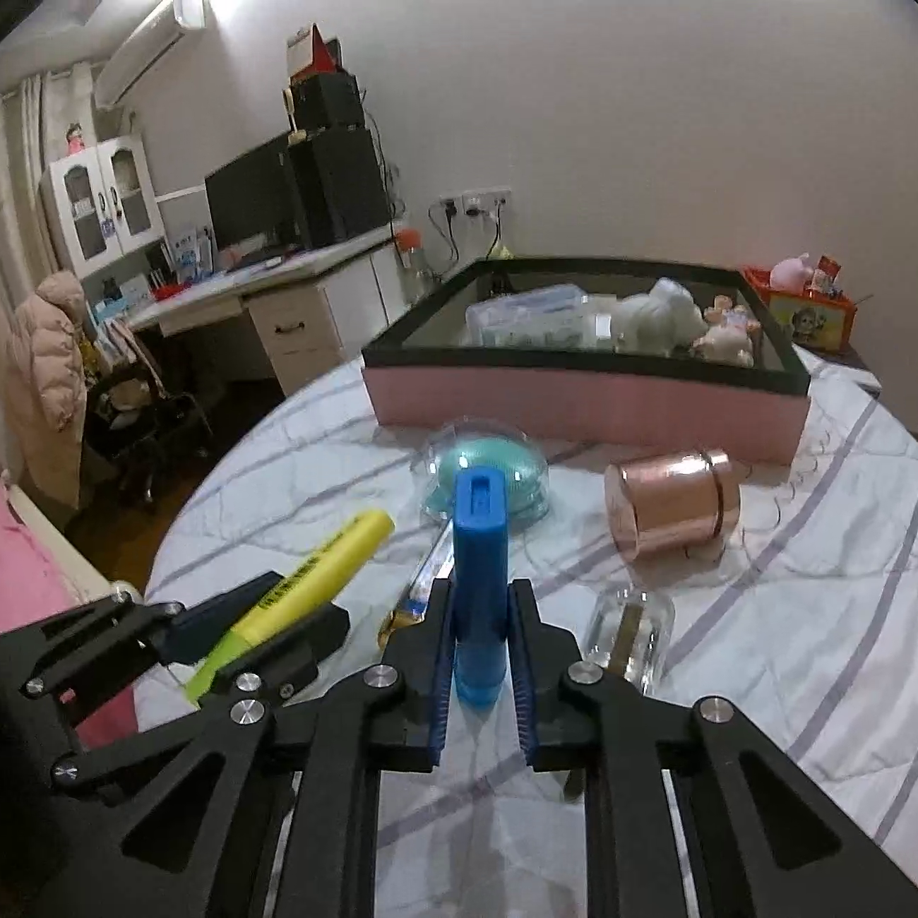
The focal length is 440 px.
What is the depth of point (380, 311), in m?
1.216
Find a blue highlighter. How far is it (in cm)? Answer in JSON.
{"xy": [480, 565], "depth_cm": 8.9}
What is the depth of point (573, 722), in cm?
6.9
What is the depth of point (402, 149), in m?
1.089
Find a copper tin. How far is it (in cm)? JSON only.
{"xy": [674, 502], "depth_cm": 16.2}
